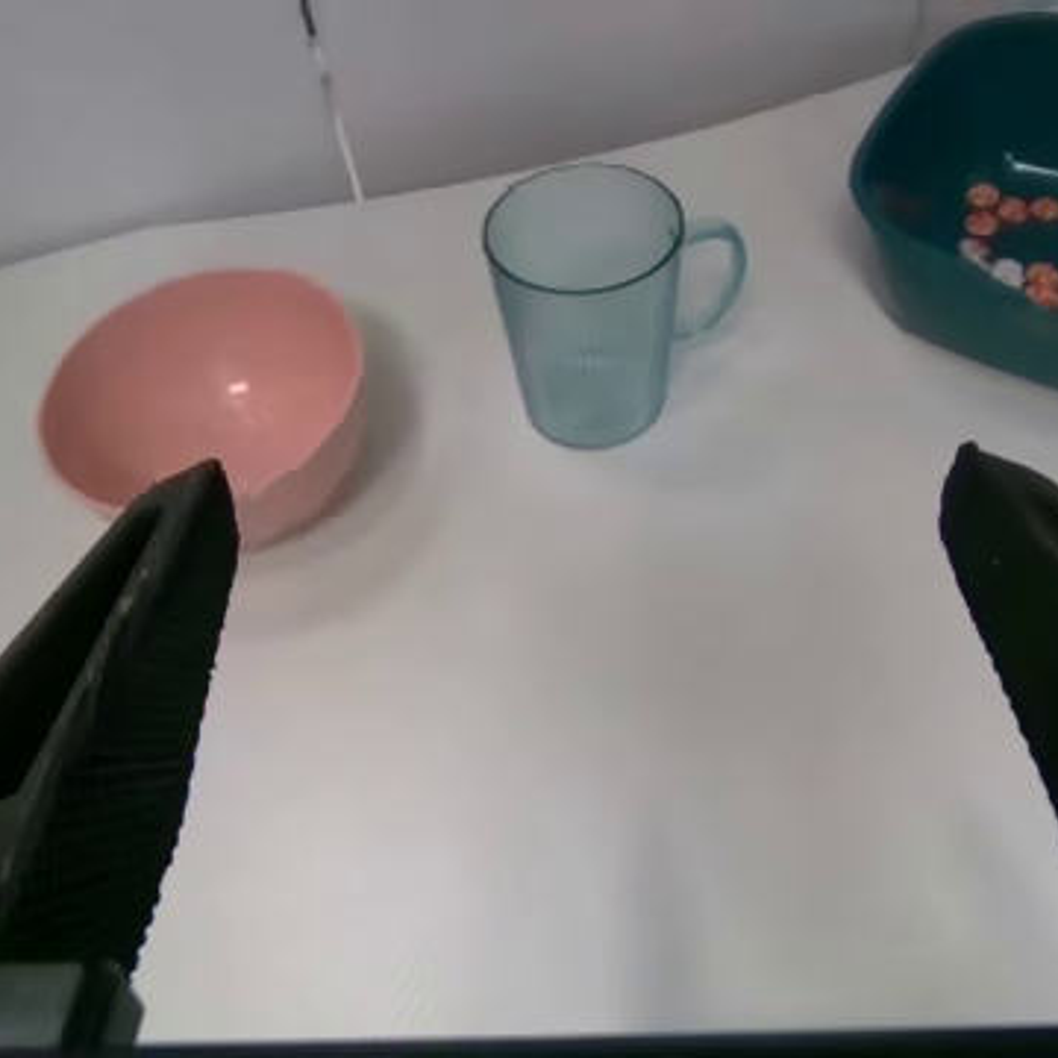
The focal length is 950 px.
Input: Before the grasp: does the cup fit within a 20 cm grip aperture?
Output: Yes
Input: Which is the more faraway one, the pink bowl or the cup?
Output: pink bowl
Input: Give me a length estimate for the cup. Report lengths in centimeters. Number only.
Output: 12.3
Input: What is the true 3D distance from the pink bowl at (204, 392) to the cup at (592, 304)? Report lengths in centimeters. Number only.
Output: 22.3
